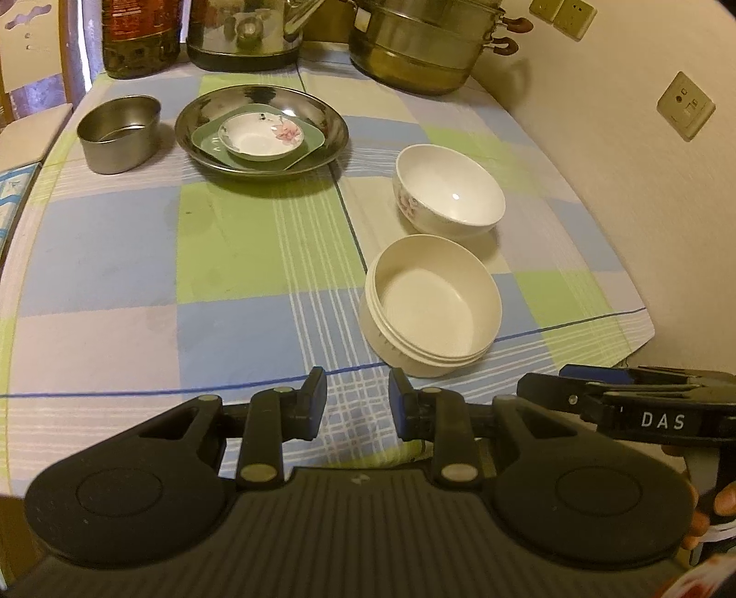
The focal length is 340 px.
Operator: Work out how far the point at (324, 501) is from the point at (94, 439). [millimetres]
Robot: 245 millimeters
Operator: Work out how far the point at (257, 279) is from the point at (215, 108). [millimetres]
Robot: 269 millimeters
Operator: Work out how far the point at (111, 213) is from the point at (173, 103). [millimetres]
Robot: 234 millimeters
